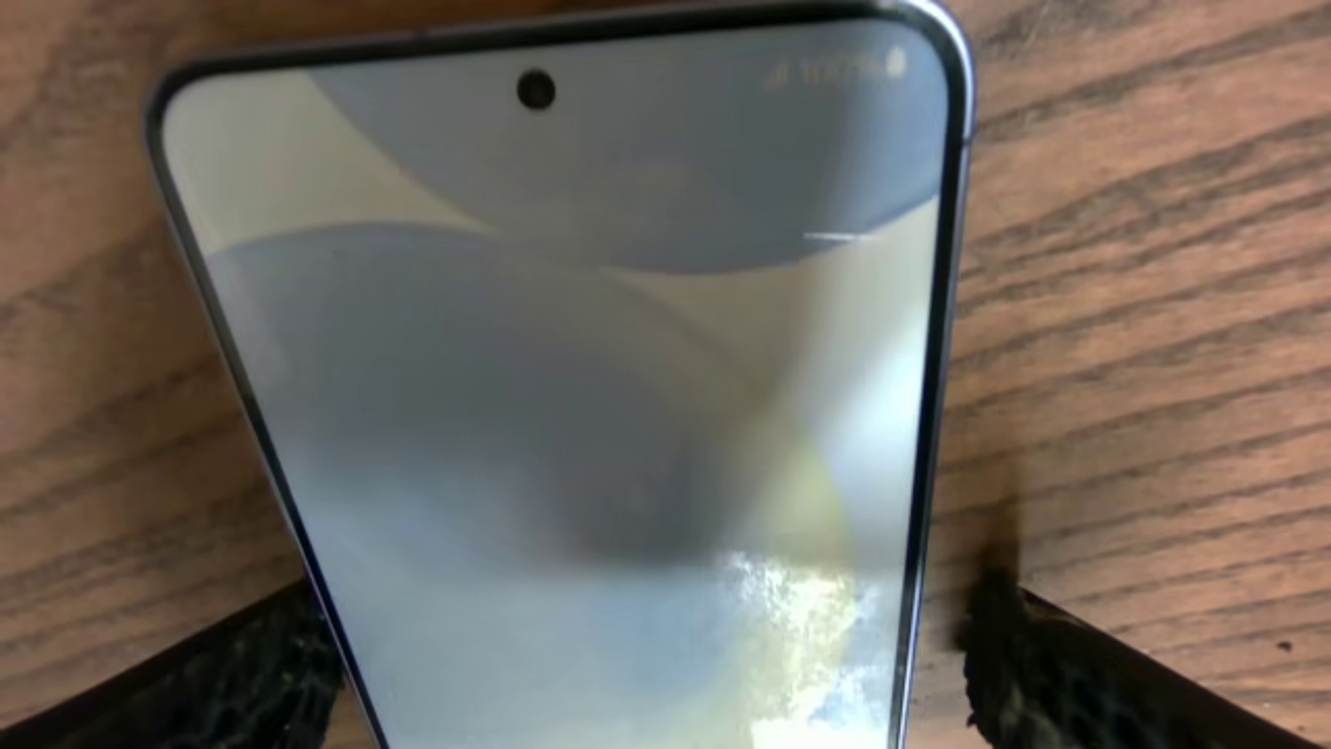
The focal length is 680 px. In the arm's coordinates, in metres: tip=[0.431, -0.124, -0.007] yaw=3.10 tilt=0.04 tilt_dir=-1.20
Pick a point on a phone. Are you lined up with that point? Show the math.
Phone: at (570, 238)
Where the gripper would land: (660, 615)
Error right in the picture ~ -0.008 m
Error up in the picture ~ 0.055 m
Picture right, in the arm's axes = (cos(yaw), sin(yaw)) = (cos(3.10), sin(3.10)) = (-0.999, 0.042)
Picture up, in the arm's axes = (-sin(yaw), cos(yaw)) = (-0.042, -0.999)
Move = error right * picture right + error up * picture up = -0.008 * (-0.999, 0.042) + 0.055 * (-0.042, -0.999) = (0.006, -0.055) m
New position = tip + move = (0.431, -0.124) + (0.006, -0.055) = (0.437, -0.179) m
Length of the move = sqrt(0.006**2 + (-0.055)**2) = 0.055 m
Lined up (within 0.02 m)? 0.055 >= 0.02, so no
